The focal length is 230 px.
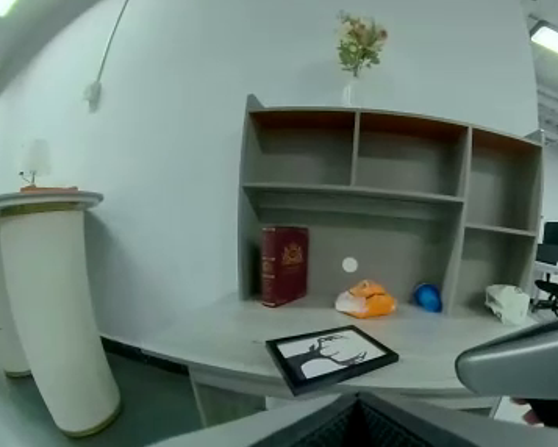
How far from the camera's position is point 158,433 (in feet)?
1.920

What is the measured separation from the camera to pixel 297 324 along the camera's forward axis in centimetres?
51.5

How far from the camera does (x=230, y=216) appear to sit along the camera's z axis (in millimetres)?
852

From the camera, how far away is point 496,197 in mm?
560

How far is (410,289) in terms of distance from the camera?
645 mm

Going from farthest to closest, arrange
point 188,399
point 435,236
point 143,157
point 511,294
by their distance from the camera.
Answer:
point 143,157
point 188,399
point 435,236
point 511,294

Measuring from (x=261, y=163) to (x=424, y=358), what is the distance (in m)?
0.715

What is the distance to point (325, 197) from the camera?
2.390 ft

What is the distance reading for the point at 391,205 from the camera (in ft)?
2.182

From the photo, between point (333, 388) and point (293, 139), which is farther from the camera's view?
point (293, 139)

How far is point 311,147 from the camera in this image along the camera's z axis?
759mm

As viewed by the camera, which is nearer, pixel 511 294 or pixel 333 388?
pixel 333 388

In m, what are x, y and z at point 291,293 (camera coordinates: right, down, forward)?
(0.032, 0.203, 0.682)

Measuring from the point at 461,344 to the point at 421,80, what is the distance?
2.625 ft

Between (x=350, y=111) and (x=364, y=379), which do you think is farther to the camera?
(x=350, y=111)

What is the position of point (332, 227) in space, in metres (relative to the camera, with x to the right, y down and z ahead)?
(0.163, 0.009, 0.731)

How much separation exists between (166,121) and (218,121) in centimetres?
24.5

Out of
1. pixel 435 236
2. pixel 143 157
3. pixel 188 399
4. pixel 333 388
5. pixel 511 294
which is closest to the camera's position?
pixel 333 388

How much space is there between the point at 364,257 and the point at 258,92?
26.10 inches

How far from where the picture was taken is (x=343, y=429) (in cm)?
6.9

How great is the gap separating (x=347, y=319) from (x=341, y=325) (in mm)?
42

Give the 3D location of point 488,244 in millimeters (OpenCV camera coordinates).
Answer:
(655, 34, 563)

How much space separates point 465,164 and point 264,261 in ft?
1.969
